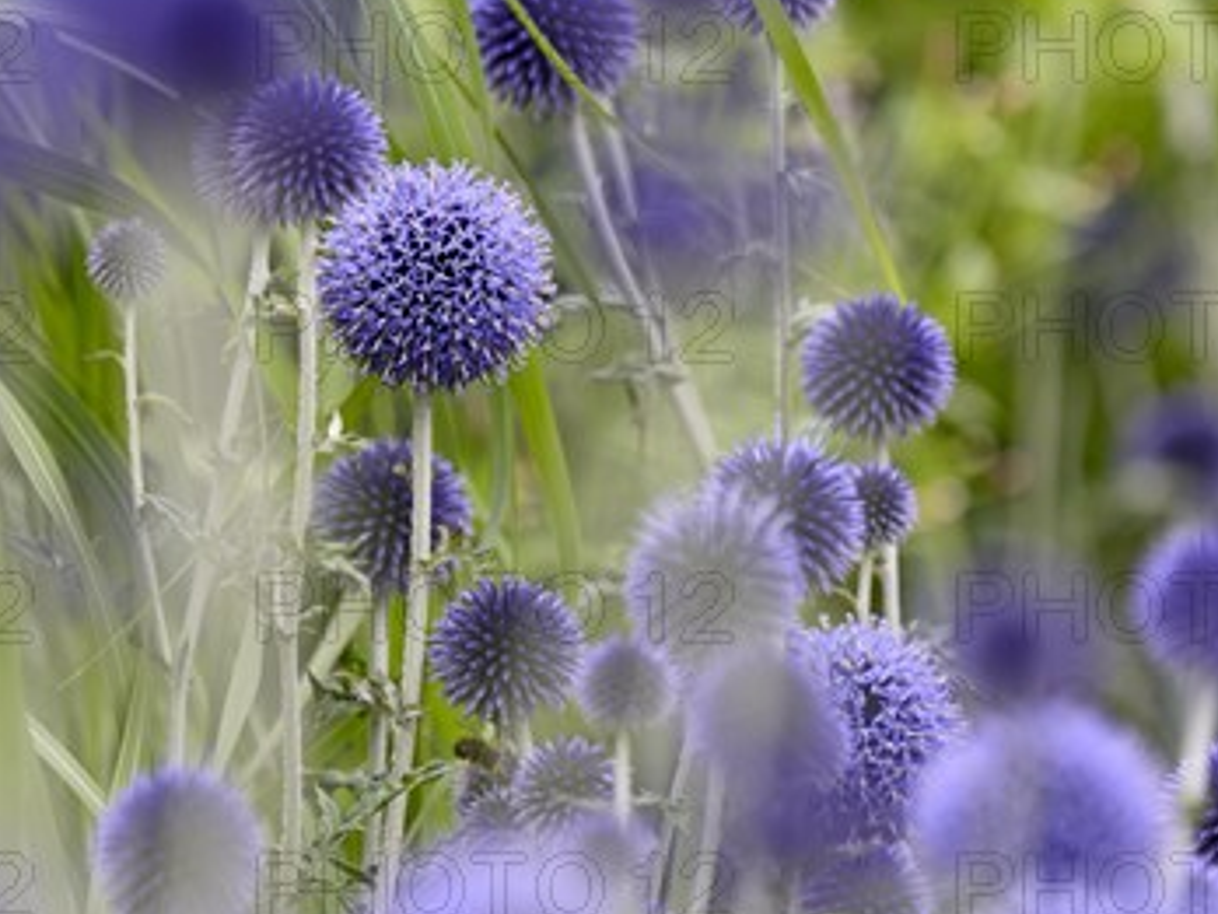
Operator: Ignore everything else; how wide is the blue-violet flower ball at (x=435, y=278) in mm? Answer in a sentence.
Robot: The width across the blue-violet flower ball at (x=435, y=278) works out to 42 mm.
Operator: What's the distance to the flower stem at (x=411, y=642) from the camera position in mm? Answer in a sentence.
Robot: The z-distance from the camera to the flower stem at (x=411, y=642) is 764 mm.
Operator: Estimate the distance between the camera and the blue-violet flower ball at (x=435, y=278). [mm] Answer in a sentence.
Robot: In this image, the depth of the blue-violet flower ball at (x=435, y=278) is roughly 762 mm.
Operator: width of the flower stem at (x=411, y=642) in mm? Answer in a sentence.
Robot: The true width of the flower stem at (x=411, y=642) is 3 mm.
